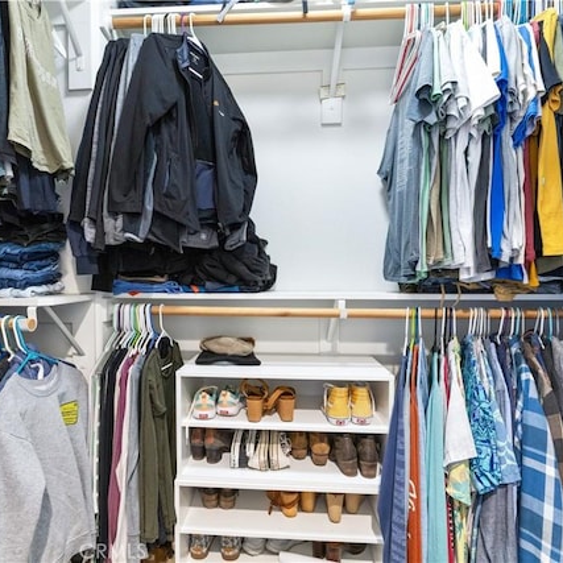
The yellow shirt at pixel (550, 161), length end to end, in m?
0.75 m
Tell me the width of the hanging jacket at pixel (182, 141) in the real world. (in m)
0.45 m
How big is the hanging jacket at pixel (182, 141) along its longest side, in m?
0.74 m
